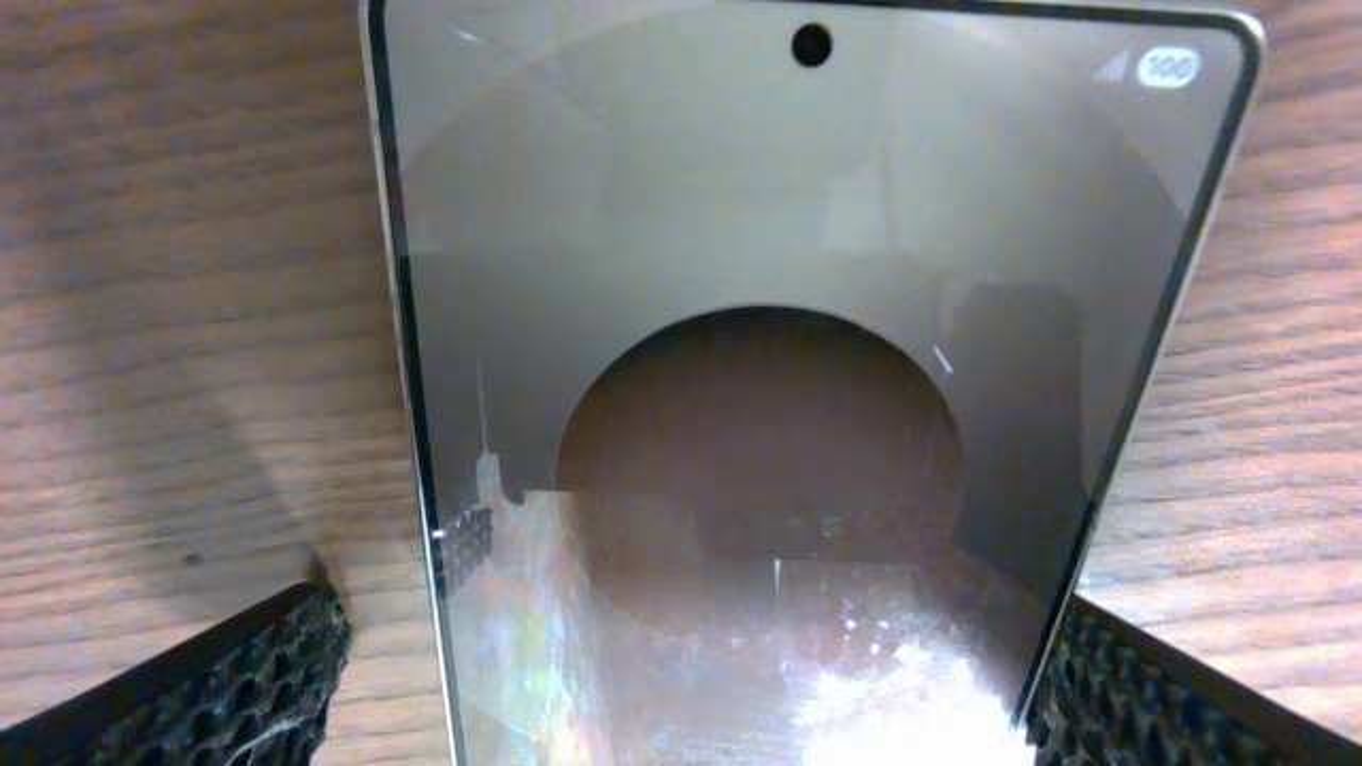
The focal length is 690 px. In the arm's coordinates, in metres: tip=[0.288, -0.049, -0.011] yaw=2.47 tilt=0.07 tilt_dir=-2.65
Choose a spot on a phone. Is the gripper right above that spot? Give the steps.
Phone: at (796, 232)
Going straight down, the gripper lands at: (679, 621)
Error right in the picture ≈ 0.013 m
Error up in the picture ≈ 0.053 m
Picture right, in the arm's axes = (cos(yaw), sin(yaw)) = (cos(2.47), sin(2.47)) = (-0.783, 0.622)
Picture up, in the arm's axes = (-sin(yaw), cos(yaw)) = (-0.622, -0.783)
Move = error right * picture right + error up * picture up = 0.013 * (-0.783, 0.622) + 0.053 * (-0.622, -0.783) = (-0.043, -0.033) m
Goal = tip + move = (0.288, -0.049) + (-0.043, -0.033) = (0.245, -0.082) m
Length of the move = sqrt((-0.043)^2 + (-0.033)^2) = 0.054 m
Lined up (within 0.02 m)? 0.054 >= 0.02, so no
